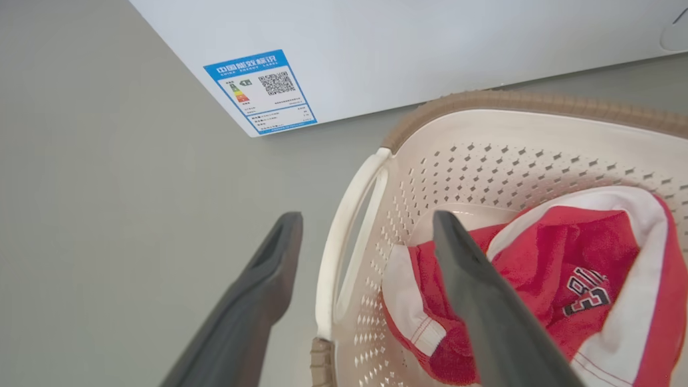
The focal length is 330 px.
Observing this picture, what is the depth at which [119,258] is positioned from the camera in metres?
0.41

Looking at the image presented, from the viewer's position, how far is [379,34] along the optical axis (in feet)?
0.85

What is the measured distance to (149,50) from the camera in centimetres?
52.7

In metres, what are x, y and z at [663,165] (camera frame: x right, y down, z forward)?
(0.216, -0.018, 0.194)

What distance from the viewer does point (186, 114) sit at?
1.510 feet

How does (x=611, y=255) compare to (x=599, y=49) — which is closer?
(x=611, y=255)

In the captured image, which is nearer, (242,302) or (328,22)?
(242,302)

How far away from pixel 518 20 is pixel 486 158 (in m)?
0.12

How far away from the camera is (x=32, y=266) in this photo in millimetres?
446

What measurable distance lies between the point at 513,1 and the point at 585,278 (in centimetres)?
22.3

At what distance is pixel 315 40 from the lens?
0.26 m

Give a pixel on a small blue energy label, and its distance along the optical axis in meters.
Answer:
(259, 92), 0.321 meters

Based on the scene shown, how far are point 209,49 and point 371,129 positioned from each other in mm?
186

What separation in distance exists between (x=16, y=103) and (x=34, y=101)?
46 mm

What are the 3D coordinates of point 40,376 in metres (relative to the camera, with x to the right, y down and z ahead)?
(-0.344, 0.207, 0.388)

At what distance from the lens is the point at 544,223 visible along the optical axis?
0.23m

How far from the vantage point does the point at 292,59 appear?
28.0 cm

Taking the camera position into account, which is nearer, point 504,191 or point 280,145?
point 504,191
